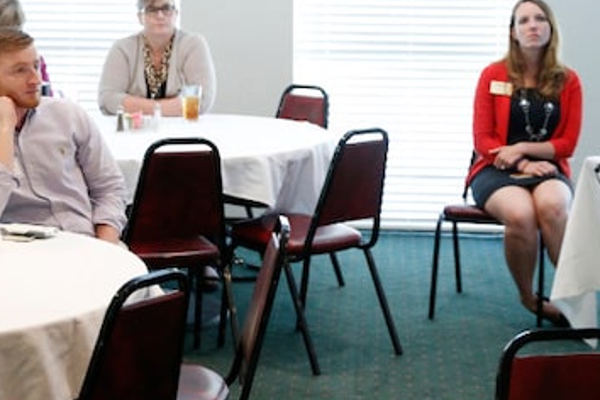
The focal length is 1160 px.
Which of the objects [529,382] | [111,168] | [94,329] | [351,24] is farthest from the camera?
[351,24]

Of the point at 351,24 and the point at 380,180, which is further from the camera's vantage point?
the point at 351,24

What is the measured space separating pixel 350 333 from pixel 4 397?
9.08 ft

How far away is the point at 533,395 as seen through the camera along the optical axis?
208 centimetres

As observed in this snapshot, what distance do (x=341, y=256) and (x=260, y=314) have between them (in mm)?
3770

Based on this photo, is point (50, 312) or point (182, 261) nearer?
point (50, 312)

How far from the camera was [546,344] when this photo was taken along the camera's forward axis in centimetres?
482

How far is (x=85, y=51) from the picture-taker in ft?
22.4

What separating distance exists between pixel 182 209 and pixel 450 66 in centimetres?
314

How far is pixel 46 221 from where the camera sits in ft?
11.8

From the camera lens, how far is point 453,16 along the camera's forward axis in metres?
6.82

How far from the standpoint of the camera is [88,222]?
367 centimetres

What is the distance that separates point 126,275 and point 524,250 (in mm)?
2603

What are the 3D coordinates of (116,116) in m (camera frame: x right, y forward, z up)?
(-0.87, 5.46, 0.40)

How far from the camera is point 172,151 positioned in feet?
13.6

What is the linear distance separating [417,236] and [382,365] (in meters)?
2.39

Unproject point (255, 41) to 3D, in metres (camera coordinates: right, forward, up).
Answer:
(-0.26, 6.69, 0.92)

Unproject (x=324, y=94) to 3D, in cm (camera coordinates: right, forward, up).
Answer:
(13, 603, 55)

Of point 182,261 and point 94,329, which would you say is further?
point 182,261

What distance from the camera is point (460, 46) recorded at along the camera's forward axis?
22.5 feet

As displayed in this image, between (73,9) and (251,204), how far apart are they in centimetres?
261

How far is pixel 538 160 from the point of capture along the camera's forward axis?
5154mm

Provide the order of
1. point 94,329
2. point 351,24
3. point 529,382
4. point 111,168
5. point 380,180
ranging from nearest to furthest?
point 529,382
point 94,329
point 111,168
point 380,180
point 351,24
